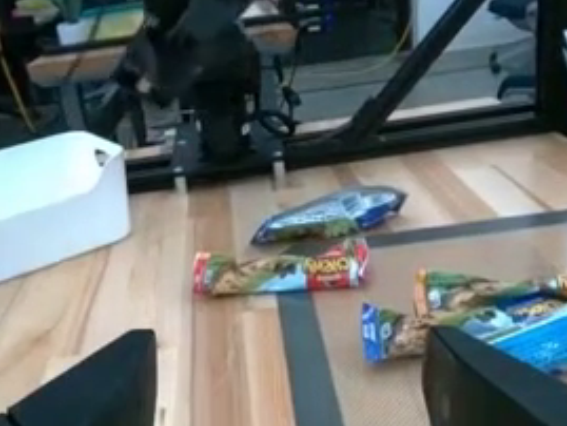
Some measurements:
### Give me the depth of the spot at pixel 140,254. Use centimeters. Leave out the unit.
59.1

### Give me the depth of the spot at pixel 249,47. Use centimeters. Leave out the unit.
70.3

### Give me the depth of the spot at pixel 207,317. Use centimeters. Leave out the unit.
47.4

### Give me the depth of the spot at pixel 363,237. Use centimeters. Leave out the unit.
56.8

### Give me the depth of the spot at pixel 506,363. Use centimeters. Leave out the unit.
9.1

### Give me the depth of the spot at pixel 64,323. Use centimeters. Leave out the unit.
49.1

